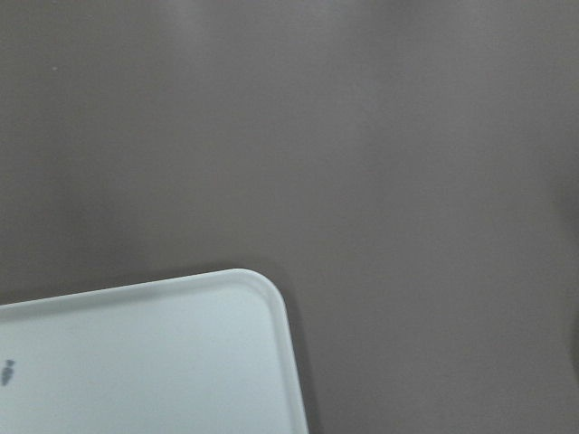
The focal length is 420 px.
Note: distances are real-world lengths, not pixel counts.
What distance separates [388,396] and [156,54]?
0.329 meters

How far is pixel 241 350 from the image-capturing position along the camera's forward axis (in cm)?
31.2

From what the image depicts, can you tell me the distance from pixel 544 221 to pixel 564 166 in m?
0.060

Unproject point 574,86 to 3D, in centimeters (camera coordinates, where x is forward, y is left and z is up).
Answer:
(40.9, -27.8, 13.0)

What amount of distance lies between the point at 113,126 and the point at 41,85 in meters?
0.062

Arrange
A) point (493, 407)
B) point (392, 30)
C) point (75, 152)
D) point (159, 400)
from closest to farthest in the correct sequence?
point (159, 400), point (75, 152), point (493, 407), point (392, 30)

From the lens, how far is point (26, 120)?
31.5 cm

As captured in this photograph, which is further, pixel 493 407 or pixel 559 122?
pixel 559 122

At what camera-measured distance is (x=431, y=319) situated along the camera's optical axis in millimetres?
343

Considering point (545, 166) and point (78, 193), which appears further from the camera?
point (545, 166)

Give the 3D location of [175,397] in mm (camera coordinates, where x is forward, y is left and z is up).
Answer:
(299, 81, -127)

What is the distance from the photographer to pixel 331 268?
336mm

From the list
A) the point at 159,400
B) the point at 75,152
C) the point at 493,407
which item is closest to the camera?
the point at 159,400

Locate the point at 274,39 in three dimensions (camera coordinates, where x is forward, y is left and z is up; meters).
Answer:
(0.363, 0.013, 0.155)

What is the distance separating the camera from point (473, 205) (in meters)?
0.367

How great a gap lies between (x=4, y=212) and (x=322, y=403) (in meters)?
0.272

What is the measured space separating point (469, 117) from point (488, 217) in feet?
0.306

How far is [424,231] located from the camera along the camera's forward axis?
0.355 metres

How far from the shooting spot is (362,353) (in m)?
0.329

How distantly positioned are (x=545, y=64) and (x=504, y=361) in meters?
0.285

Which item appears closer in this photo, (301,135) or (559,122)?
(301,135)

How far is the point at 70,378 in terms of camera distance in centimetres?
29.0

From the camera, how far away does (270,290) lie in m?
0.316
